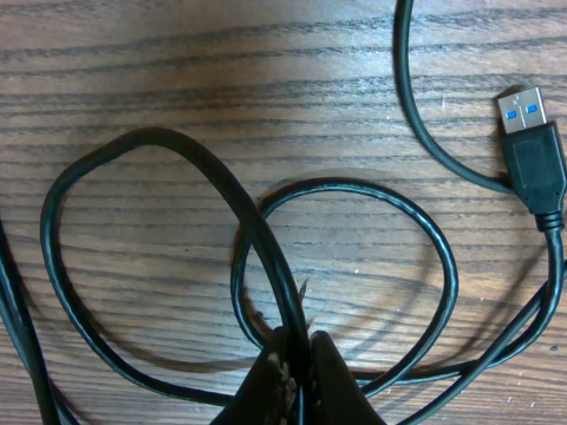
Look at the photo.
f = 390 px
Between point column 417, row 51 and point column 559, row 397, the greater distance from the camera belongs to point column 559, row 397.
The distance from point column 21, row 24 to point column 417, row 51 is 0.12 m.
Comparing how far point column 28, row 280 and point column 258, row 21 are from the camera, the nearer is point column 258, row 21.
